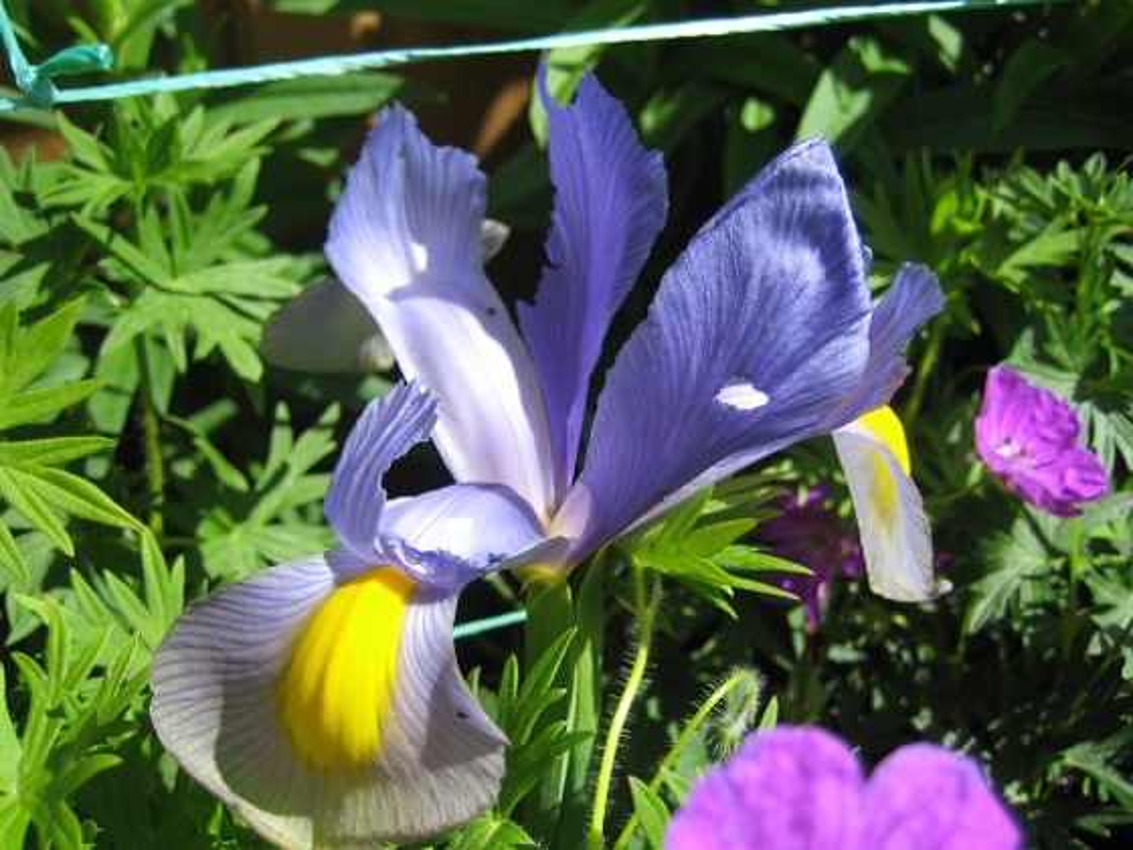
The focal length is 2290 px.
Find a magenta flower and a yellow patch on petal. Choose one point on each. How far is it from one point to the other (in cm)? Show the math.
Magenta flower: pixel (1036, 446), depth ≈ 37.5 cm
Yellow patch on petal: pixel (346, 670), depth ≈ 27.9 cm
Difference across the image ≈ 10.7 cm
Depth difference = 37.5 − 27.9 = 9.6 cm
Total distance = √(difference across the image² + depth difference²) = √(10.7² + 9.6²) = 14.4 cm
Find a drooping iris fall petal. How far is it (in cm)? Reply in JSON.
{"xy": [889, 508], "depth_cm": 31.8}
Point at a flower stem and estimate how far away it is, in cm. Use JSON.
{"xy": [150, 442], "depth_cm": 39.0}
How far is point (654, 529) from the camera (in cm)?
31.2
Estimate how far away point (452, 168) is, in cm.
33.6
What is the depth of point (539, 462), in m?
0.325
